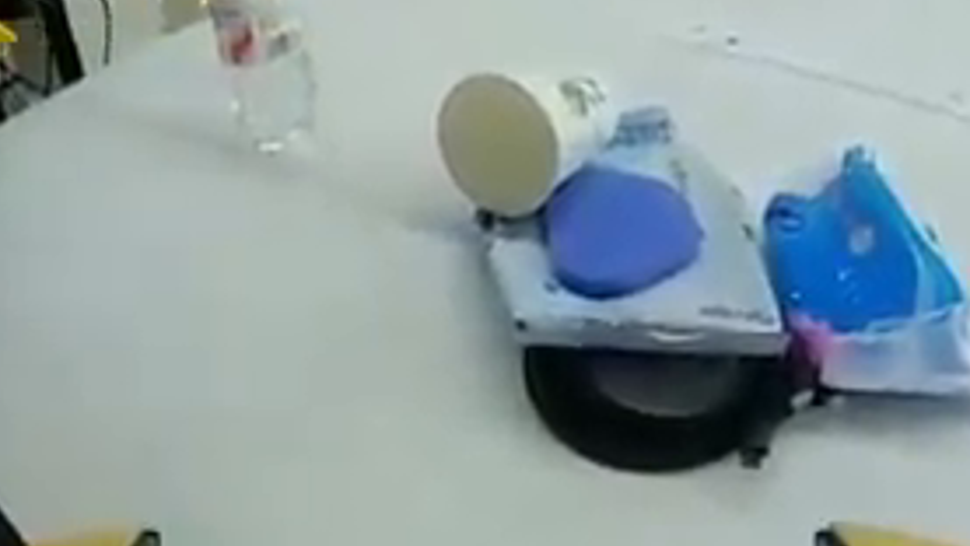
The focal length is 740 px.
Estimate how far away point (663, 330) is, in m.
0.267
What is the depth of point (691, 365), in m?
0.281
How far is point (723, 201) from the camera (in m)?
0.355
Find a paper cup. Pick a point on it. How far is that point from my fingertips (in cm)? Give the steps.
Where the fingertips would meet: pixel (545, 521), depth ≈ 12.8 cm
Paper cup: pixel (520, 134), depth ≈ 34.9 cm
Forward = object depth - fingertip depth = 34.9 - 12.8 = 22.1 cm
Right of the fingertips ≈ 0.6 cm
Down from the fingertips ≈ -9.6 cm
Distance = √(forward² + right² + down²) = √(22.1² + 0.6² + (-9.6)²) = 24.1 cm
